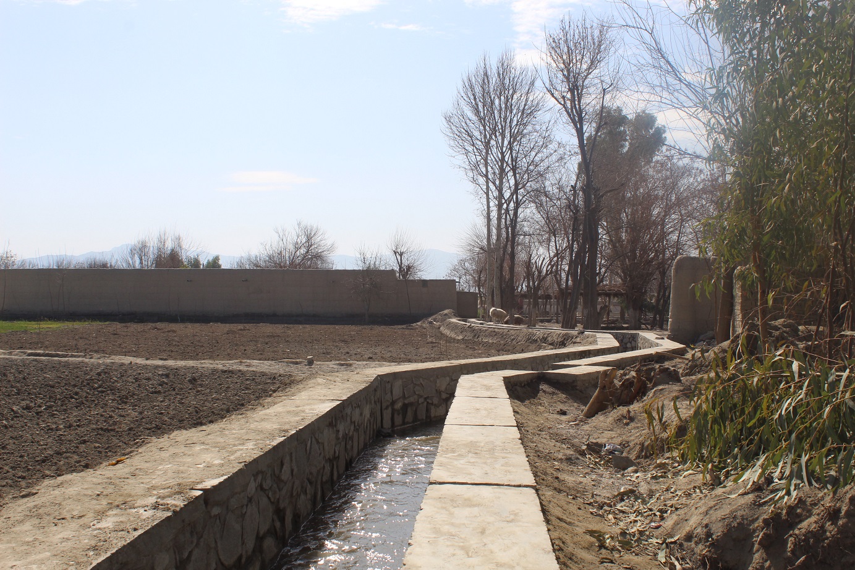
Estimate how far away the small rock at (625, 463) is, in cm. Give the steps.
Edges: (611, 459), (635, 464)
Real size: about 19.0 cm
Size in pixels = sqrt((635 - 611)^2 + (464 - 459)^2) = 25 px
Focal length: about 590 px
Depth = focal length * real size / size in pixels = 590 * 19.0 / 25 = 448.4 cm
